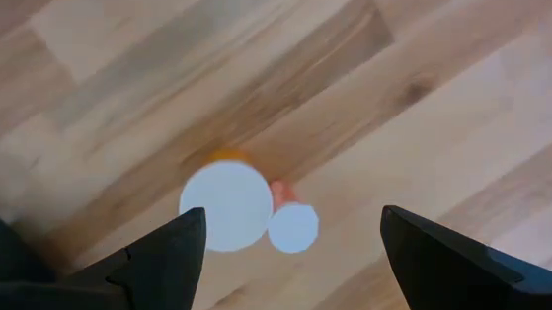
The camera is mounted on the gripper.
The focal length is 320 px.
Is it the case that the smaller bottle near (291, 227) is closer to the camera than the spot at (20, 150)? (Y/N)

Y

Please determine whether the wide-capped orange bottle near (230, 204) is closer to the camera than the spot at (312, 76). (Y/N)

Y

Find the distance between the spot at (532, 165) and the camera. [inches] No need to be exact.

Estimated at 10 inches.

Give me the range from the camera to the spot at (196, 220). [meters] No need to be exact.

It's about 0.09 meters away.

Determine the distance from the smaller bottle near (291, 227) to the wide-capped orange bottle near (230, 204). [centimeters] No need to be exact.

About 4 centimeters apart.

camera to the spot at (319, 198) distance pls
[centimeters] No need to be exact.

23 centimeters or so.

